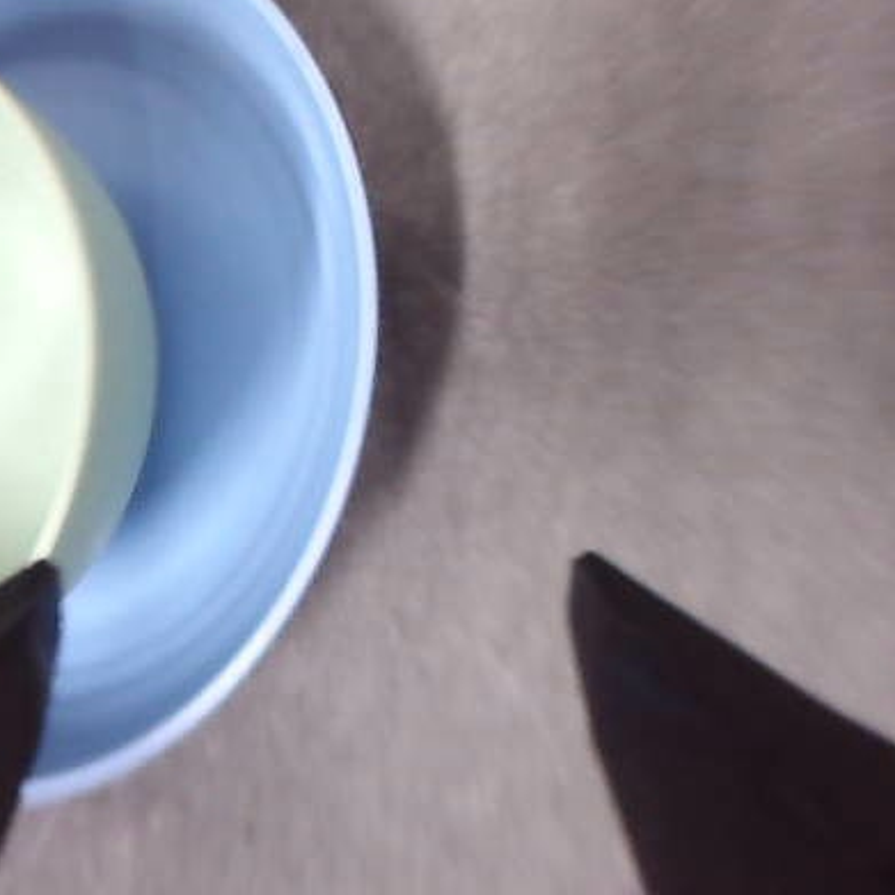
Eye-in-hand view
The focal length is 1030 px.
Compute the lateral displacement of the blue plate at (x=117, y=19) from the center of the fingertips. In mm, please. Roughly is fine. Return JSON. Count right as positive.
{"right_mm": -46}
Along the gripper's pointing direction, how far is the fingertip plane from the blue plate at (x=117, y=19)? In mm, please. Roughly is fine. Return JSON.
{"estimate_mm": 151}
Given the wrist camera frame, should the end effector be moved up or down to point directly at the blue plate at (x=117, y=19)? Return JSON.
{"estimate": "up"}
